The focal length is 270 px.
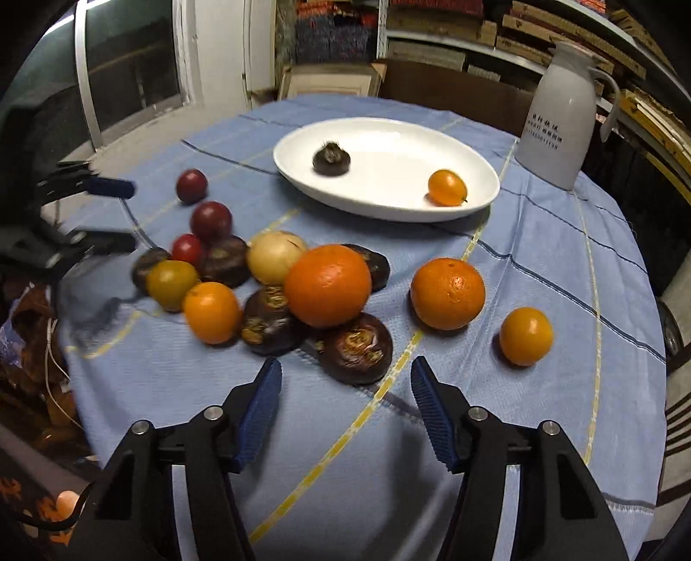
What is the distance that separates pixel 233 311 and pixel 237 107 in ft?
5.177

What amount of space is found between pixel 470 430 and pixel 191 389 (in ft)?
0.464

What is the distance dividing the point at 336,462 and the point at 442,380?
0.245 ft

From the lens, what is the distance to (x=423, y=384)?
3.97 inches

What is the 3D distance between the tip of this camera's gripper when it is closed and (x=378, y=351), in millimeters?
17

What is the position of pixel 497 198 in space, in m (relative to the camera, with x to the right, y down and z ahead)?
(0.188, -0.120, 0.280)

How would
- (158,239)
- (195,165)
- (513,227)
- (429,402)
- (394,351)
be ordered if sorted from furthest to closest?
(195,165)
(513,227)
(158,239)
(394,351)
(429,402)

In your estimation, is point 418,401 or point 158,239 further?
point 158,239

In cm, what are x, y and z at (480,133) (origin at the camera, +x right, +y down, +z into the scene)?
(31.1, -37.7, 48.3)

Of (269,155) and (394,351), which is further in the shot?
(269,155)

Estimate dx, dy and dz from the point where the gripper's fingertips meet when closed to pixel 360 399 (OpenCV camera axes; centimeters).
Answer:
(0.6, 2.0, 0.5)

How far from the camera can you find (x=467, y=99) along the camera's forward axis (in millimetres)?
881

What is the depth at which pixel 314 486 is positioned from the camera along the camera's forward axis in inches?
4.01

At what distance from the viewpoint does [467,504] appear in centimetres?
4.2

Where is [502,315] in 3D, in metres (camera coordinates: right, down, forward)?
(0.113, 0.015, 0.171)

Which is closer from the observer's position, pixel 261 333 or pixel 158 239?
pixel 261 333

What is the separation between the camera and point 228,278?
0.170 metres

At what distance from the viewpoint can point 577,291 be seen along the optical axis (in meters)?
0.188

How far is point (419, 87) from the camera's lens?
953 mm

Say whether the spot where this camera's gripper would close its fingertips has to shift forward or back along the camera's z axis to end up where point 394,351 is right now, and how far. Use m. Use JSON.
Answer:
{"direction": "forward", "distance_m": 0.025}

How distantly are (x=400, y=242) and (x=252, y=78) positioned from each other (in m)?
1.602

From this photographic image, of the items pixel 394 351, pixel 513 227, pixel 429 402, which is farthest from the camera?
pixel 513 227

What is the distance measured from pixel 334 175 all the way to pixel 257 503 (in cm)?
28.9

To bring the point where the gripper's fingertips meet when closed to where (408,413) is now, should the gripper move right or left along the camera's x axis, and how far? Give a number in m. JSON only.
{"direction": "right", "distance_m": 0.031}

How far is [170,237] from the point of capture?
21.9cm

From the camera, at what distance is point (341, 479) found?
10.5cm

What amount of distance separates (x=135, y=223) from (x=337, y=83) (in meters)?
1.342
